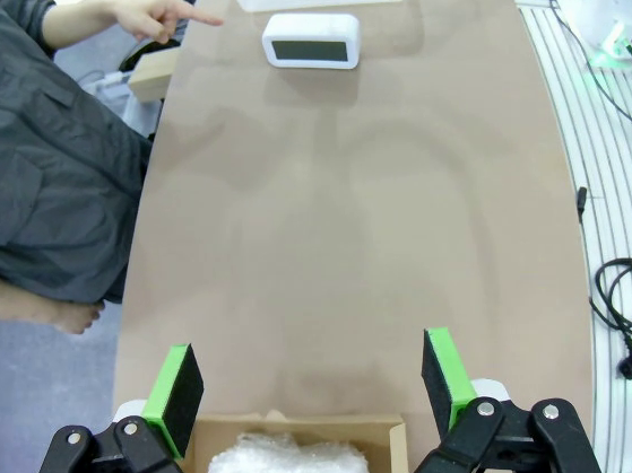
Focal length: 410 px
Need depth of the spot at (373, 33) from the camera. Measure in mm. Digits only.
594
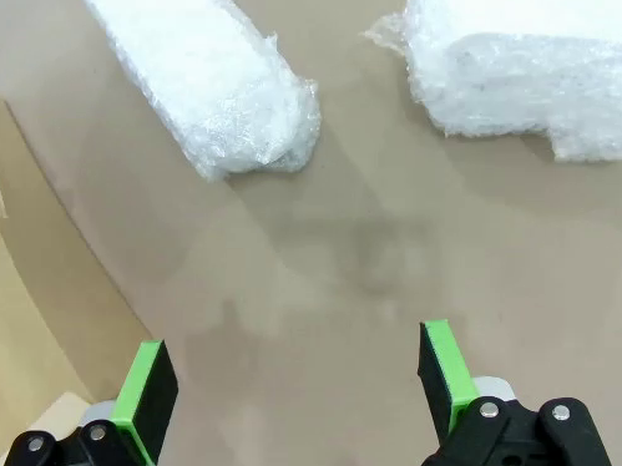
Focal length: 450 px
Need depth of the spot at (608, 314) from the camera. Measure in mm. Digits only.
230
